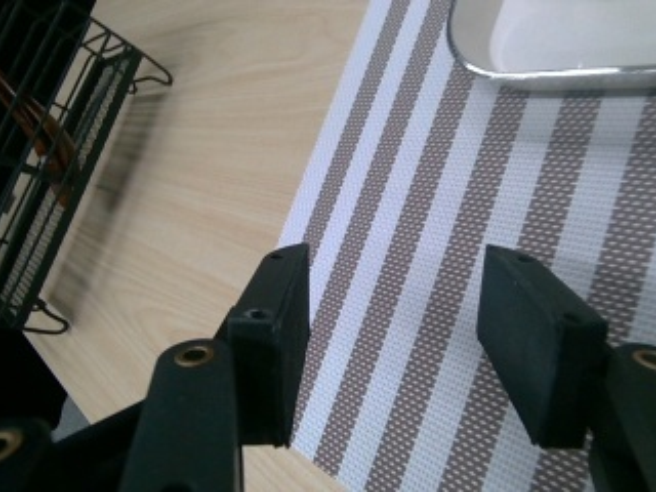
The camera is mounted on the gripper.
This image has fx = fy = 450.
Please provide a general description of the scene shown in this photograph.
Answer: The photograph looks down past two dark gripper fingers at a light wood-grain tabletop. A woven mat with brown and white stripes covers much of the right side, and part of a shiny metallic-rimmed tray is visible at the upper right. A black wire rack holding brown items stands at the upper left.
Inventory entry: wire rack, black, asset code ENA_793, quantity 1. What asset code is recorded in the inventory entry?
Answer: ENA_793
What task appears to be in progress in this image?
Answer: The open gripper is positioned over the table with nothing between its fingers, but the specific task cannot be determined from this image.
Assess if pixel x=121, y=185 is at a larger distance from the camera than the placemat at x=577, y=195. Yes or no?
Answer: yes
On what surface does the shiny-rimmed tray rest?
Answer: The tray rests on the striped woven mat.
